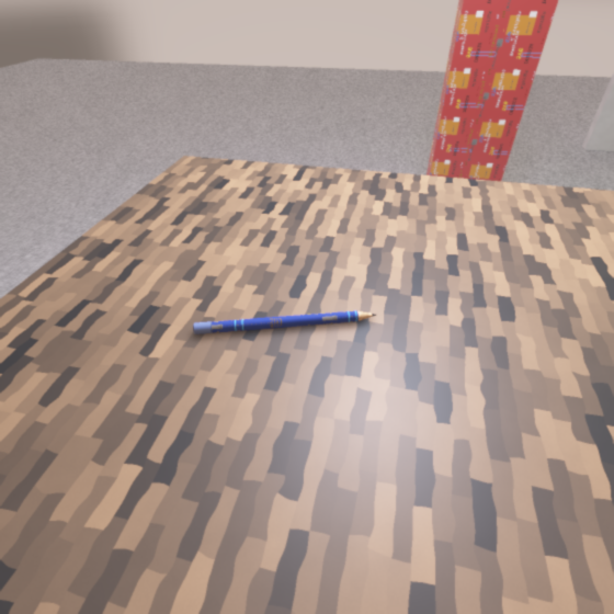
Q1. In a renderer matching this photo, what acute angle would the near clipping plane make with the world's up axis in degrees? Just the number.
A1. 41

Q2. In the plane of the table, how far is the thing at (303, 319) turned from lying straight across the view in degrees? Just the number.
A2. 6

